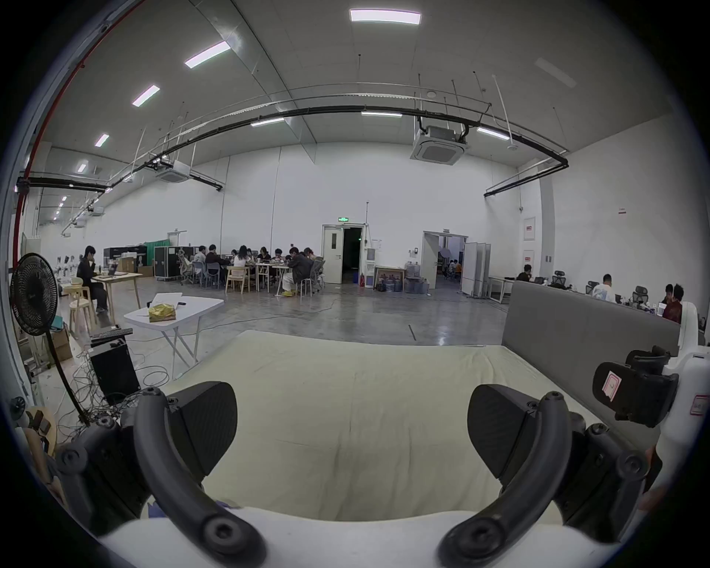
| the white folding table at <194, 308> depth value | 100.6 centimetres |
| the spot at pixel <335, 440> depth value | 56.1 centimetres |
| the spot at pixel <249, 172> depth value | 685.9 centimetres |
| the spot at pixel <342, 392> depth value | 83.0 centimetres |
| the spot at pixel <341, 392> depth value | 82.9 centimetres |
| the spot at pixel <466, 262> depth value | 663.5 centimetres |
